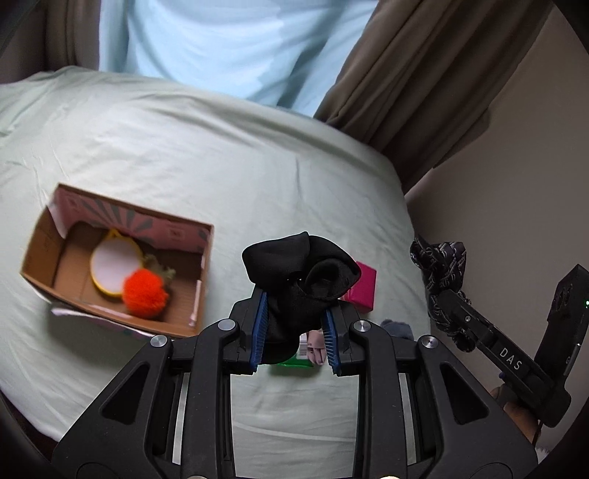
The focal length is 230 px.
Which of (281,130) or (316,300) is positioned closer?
(316,300)

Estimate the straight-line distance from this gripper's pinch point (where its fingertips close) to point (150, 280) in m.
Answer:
0.245

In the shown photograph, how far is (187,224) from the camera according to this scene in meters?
0.301

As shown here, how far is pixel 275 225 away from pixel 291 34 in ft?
2.341

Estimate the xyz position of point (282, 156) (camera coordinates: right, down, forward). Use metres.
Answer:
(-0.030, -0.198, 0.594)

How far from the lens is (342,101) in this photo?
2.093 ft

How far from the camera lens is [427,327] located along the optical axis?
0.468 meters

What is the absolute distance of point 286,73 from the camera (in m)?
0.739

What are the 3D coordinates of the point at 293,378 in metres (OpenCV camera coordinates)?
(0.000, 0.238, 0.308)

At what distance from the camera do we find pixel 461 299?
137 millimetres

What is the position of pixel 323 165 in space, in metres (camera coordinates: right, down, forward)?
(0.086, -0.188, 0.642)

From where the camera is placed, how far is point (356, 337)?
0.073 meters

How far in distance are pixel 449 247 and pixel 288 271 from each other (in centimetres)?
16.1

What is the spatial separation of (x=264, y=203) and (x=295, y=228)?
0.285 feet

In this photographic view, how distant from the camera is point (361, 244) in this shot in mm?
536

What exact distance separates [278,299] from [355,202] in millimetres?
561

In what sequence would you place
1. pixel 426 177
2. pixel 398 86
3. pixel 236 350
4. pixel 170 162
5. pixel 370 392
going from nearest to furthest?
pixel 370 392 → pixel 236 350 → pixel 170 162 → pixel 398 86 → pixel 426 177

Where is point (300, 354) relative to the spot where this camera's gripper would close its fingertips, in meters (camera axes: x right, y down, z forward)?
(0.010, 0.152, 0.174)

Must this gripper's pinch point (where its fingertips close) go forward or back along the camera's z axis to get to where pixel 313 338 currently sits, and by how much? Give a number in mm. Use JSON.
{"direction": "forward", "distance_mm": 191}

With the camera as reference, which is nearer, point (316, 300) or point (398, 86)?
point (316, 300)

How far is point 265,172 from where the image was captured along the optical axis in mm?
535

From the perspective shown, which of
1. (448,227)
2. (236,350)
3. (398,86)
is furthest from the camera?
(448,227)

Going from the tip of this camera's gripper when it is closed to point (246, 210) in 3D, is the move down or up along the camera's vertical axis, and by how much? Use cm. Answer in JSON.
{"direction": "up", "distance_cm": 7.4}

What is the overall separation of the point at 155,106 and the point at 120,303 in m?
0.544

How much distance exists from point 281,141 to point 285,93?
14.64 inches

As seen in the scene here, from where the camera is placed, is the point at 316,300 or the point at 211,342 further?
the point at 316,300

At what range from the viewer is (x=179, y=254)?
34.3 centimetres
